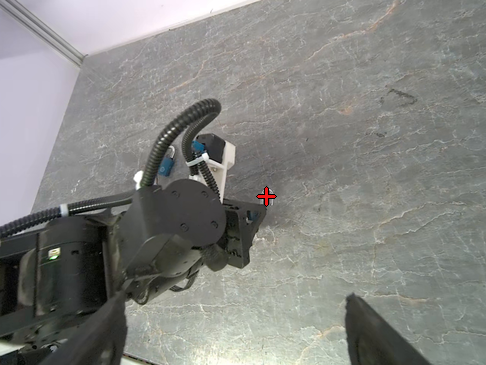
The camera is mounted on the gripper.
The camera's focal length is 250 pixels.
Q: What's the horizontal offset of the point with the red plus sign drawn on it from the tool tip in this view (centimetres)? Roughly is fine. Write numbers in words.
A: Right six centimetres.
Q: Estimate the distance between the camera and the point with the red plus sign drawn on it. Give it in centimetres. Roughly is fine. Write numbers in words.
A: Forty-three centimetres.
